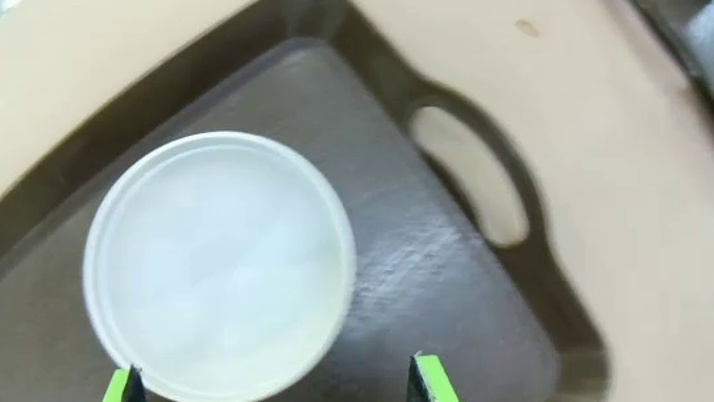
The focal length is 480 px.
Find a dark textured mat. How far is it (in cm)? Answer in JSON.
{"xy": [427, 295], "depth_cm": 23.6}
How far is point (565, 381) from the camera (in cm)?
22.6
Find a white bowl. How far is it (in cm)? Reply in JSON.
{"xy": [218, 265], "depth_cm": 23.5}
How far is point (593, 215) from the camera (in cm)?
24.3
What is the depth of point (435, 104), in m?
0.23
